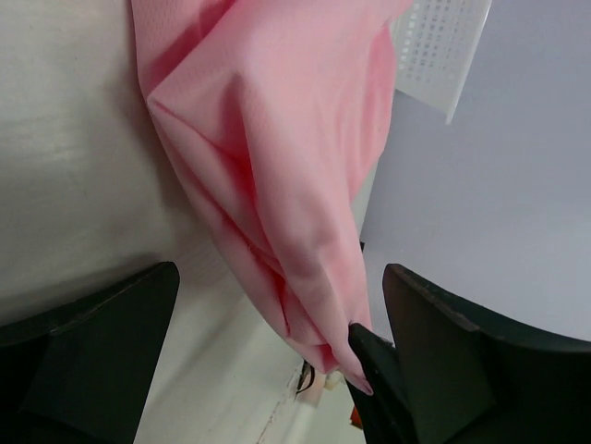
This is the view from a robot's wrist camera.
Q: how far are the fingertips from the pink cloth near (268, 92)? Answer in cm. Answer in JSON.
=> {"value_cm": 6.9}
